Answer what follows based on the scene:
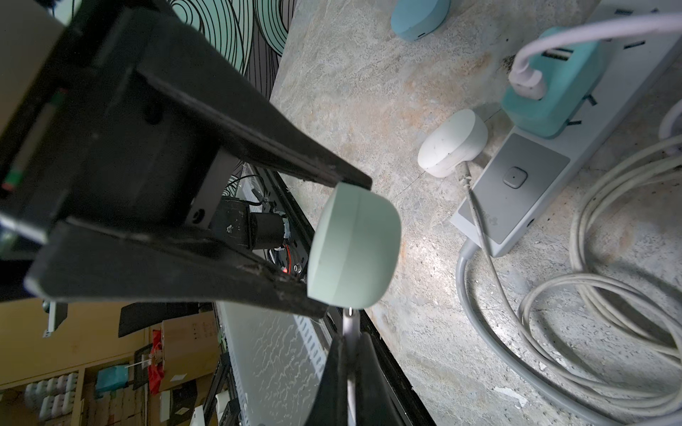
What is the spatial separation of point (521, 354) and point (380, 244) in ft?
0.638

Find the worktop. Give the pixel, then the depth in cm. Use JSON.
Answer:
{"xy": [368, 92], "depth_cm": 31.7}

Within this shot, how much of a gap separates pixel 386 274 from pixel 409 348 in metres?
0.224

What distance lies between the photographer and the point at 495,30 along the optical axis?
0.687 ft

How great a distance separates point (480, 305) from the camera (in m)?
0.208

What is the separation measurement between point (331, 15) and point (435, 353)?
1.547 feet

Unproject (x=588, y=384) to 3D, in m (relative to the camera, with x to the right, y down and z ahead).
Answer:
(0.157, 0.106, 0.156)

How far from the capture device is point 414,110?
10.44 inches

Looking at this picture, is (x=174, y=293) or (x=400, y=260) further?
(x=400, y=260)

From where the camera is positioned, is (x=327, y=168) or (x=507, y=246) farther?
(x=507, y=246)

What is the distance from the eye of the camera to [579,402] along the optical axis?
16.0cm

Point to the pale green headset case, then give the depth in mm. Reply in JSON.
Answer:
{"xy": [354, 250], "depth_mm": 70}

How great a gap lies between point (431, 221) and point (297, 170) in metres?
0.181

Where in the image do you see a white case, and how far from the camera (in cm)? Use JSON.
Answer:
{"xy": [452, 147], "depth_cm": 19.8}

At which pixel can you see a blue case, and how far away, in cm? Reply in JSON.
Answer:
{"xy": [420, 18], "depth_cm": 23.9}

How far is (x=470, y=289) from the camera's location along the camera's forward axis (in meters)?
0.215

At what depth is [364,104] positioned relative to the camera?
321mm

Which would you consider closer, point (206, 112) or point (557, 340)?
point (206, 112)

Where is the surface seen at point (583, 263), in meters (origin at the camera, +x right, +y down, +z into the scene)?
(0.159, 0.033, 0.161)

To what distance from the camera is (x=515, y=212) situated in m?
0.167

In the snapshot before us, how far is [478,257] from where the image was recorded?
8.31 inches

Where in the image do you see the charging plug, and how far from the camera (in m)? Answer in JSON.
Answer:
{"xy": [349, 324], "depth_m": 0.086}
